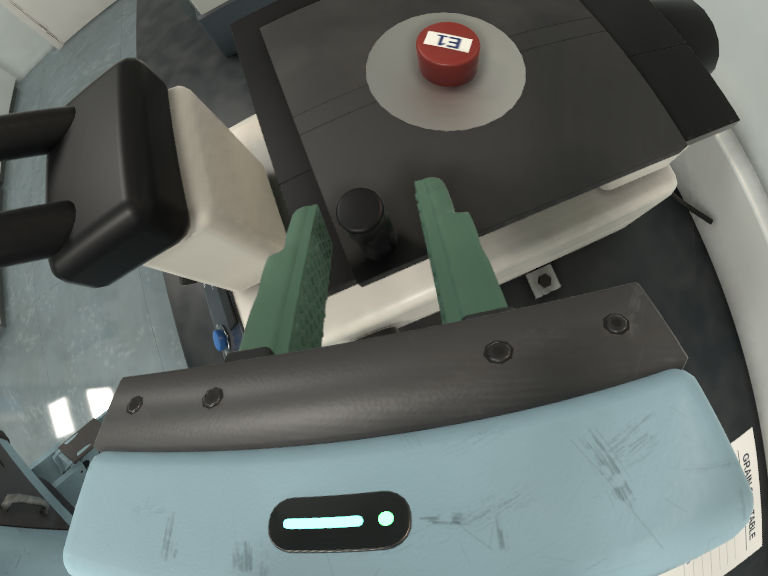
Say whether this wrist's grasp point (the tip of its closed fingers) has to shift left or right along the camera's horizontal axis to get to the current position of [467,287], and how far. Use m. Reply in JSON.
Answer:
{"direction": "right", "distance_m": 0.024}

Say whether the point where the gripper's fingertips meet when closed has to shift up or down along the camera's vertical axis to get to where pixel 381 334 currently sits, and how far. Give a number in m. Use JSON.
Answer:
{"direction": "down", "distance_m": 0.065}

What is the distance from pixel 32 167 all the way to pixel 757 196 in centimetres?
294.8

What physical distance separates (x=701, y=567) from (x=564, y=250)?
0.482 meters

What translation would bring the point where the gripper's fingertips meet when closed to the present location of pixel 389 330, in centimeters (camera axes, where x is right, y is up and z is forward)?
(0.9, -6.2, 16.8)

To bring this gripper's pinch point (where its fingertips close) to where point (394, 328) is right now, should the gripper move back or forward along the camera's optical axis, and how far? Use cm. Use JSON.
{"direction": "forward", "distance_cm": 17.5}

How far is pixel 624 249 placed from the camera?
0.393 metres

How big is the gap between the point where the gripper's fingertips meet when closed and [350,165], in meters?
0.036

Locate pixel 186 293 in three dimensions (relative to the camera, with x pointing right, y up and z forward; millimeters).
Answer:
(-249, -7, 460)

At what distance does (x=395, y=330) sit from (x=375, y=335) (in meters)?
0.021

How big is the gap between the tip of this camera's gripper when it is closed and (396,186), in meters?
0.026

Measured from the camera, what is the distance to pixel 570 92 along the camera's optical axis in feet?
0.535

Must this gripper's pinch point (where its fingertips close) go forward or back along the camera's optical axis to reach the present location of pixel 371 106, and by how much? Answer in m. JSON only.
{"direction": "forward", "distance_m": 0.025}

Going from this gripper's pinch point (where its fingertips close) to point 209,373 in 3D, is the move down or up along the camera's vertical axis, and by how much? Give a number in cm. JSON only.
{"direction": "down", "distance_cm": 4.5}

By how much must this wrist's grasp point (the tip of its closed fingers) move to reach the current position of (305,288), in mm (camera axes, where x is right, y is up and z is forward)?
(-17, -28, -40)

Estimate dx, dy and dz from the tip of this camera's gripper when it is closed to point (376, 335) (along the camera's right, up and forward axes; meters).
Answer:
(-0.001, -0.066, 0.161)

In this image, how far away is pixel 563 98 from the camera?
163mm

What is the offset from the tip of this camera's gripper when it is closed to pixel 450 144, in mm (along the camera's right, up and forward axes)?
(34, 35, 17)

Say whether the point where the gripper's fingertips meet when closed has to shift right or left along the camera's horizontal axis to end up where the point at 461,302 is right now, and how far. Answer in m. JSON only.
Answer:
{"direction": "right", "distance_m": 0.022}

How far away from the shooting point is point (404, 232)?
0.164m
